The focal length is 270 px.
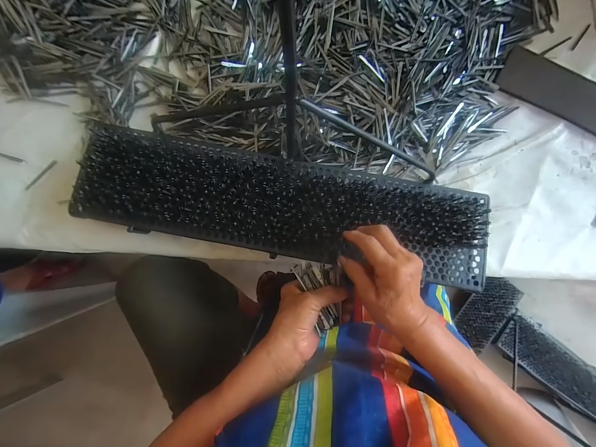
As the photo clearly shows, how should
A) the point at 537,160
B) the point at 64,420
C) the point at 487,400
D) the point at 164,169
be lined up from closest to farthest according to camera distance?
the point at 487,400 → the point at 164,169 → the point at 537,160 → the point at 64,420

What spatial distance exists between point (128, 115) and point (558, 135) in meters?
0.76

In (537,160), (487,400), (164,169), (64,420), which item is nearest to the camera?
(487,400)

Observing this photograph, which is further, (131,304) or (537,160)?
(537,160)

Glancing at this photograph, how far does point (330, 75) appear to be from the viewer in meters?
0.45

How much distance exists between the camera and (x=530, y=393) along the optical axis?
3.155 feet

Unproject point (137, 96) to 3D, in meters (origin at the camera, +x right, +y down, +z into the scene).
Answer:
(-0.282, -0.222, 0.471)

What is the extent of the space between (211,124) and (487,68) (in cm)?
50.3

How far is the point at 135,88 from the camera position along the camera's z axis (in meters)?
0.47

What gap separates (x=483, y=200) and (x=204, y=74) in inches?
20.19

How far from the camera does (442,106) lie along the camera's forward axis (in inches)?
18.25

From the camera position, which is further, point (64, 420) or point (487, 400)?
point (64, 420)

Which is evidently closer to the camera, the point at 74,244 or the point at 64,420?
the point at 74,244

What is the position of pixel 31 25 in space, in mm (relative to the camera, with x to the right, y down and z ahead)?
(-449, -334, 453)

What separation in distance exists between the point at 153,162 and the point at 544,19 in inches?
28.75

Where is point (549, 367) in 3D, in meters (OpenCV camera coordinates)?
(0.836, 0.479, 0.891)

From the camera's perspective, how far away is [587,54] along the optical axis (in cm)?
49.5

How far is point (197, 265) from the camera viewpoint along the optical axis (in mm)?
476

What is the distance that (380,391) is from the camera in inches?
10.21

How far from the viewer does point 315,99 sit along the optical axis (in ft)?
1.47

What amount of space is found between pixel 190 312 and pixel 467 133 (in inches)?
22.27

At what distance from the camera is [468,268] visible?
1.278ft

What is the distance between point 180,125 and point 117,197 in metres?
0.17
